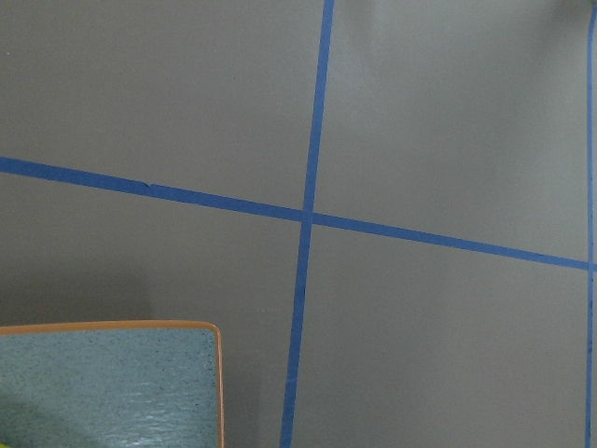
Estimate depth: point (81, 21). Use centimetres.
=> 31.3 cm.
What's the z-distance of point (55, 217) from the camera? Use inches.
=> 11.7 in.
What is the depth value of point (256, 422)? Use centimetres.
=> 34.7 cm.
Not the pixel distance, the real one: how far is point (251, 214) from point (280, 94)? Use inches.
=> 4.3 in.
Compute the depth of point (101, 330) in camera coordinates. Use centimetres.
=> 25.0 cm.
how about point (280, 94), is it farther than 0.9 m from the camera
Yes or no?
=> No.
